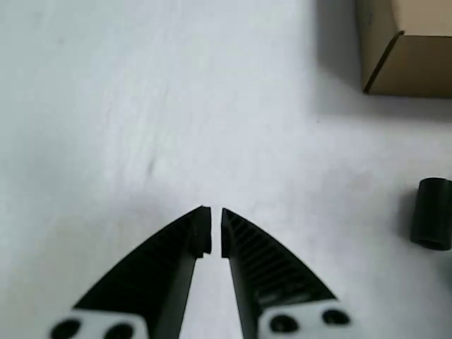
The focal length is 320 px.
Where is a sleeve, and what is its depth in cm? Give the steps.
Pixel: (432, 213)
Endpoints: (430, 177), (430, 248)
Span in pixels = 248 - 177 = 71 px
Actual span ≈ 3.6 cm
Distance = focal length · actual span / span in pixels = 320 · 3.6 / 71 = 16.2 cm
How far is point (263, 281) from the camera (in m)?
0.089
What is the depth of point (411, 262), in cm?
16.3
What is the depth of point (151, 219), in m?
0.182
